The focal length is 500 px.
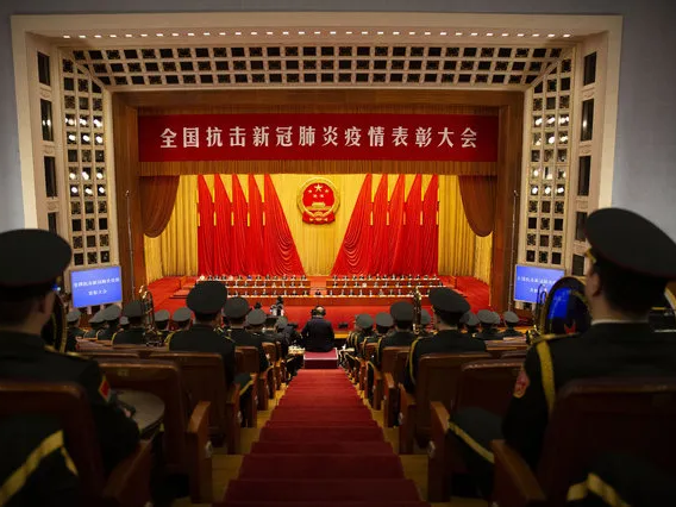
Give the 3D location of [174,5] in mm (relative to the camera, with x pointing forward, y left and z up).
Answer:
(8247, 2704, 4098)

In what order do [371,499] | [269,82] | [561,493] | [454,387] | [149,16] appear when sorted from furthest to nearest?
1. [269,82]
2. [149,16]
3. [454,387]
4. [371,499]
5. [561,493]

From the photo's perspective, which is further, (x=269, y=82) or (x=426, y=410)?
(x=269, y=82)

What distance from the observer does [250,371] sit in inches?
162

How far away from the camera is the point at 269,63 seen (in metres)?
9.71

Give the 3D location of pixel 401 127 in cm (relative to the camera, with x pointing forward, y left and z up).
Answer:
(1067, -134, 265)

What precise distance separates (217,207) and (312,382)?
35.9 ft

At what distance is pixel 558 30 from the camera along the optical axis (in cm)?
863

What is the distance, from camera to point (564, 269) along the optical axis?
977 centimetres

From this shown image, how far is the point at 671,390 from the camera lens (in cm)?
125

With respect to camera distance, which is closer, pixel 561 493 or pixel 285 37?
pixel 561 493

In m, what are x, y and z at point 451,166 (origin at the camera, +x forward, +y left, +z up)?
(10.85, -2.43, 1.88)

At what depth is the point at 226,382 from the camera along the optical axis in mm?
3101

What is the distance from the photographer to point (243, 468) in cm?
261

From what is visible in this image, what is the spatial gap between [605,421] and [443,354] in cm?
153

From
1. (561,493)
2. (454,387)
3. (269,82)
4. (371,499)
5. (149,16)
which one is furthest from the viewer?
(269,82)

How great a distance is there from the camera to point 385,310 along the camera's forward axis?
42.4ft

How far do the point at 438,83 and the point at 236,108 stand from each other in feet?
13.7

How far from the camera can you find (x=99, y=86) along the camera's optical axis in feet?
32.6

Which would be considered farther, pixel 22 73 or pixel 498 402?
pixel 22 73

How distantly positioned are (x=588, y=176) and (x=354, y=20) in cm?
510

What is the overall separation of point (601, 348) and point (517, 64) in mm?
9856

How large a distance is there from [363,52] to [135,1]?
160 inches
